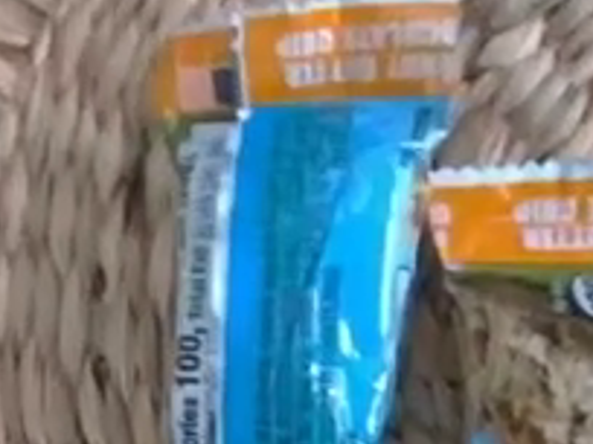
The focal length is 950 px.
> For this image, determine the depth of the blue granola bar at <297, 396>. Spell it out.
One hundred sixteen millimetres
> For this image, determine the depth of point <149, 346>. Spell it out.
One hundred forty-one millimetres
> For this image, determine the depth of point <588, 222>. Spell it out.
One hundred twenty-four millimetres
> For this image, determine the depth of point <536, 282>. Spell it out.
One hundred twenty-three millimetres
